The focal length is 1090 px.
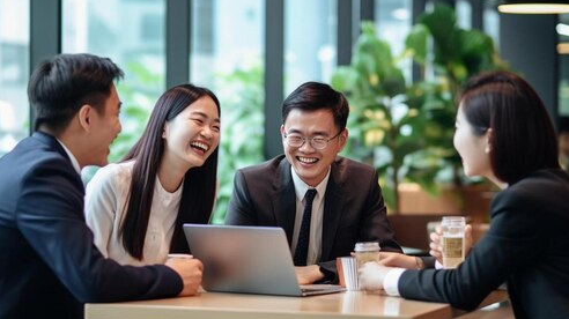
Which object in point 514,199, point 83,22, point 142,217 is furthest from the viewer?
point 83,22

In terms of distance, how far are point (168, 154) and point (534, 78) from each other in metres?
6.65

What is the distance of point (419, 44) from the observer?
9.39 m

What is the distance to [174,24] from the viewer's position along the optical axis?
692 centimetres

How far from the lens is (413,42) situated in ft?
30.9

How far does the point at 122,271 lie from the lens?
9.49ft

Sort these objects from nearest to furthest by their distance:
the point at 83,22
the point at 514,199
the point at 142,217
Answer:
the point at 514,199 → the point at 142,217 → the point at 83,22

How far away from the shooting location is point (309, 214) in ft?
12.7

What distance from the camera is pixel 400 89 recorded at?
364 inches

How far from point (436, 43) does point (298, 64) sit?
5.17 ft

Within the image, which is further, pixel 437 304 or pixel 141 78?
pixel 141 78

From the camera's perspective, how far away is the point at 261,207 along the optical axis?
12.8ft

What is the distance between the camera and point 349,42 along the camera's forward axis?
32.8 feet

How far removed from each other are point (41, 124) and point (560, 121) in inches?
304

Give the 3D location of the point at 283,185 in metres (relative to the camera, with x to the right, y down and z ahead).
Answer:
(0.00, 0.09, 3.94)

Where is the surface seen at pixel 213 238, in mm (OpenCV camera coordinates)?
(-209, 232, 3191)

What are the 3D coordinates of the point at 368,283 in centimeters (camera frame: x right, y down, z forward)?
(25, 36, 318)

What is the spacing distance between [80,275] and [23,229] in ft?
0.64

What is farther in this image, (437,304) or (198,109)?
(198,109)

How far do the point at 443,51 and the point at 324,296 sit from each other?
6.66 metres

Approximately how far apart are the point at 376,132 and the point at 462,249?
6060mm

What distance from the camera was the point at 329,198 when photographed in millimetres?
3918
